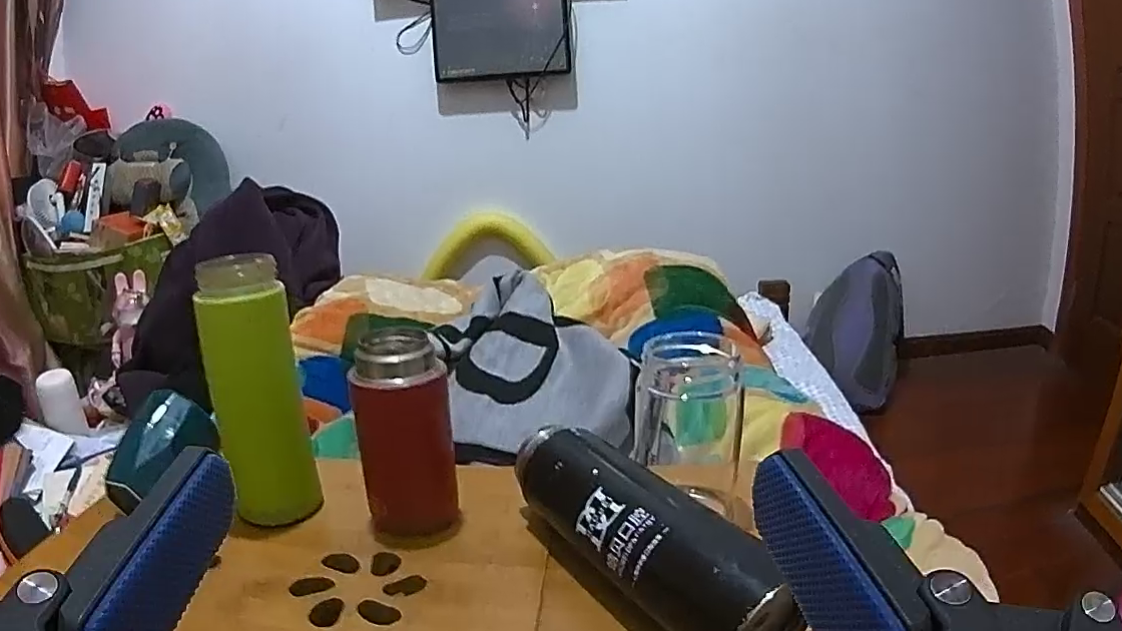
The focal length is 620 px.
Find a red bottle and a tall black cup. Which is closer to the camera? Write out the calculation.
Red bottle: at (399, 375), depth ≈ 35.1 cm
Tall black cup: at (704, 578), depth ≈ 23.5 cm
Comparison: 23.5 < 35.1
Answer: tall black cup
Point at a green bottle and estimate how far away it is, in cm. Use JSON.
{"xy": [242, 320], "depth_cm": 35.6}
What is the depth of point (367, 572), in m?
0.333
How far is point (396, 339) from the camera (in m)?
0.366
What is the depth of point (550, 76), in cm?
173.8
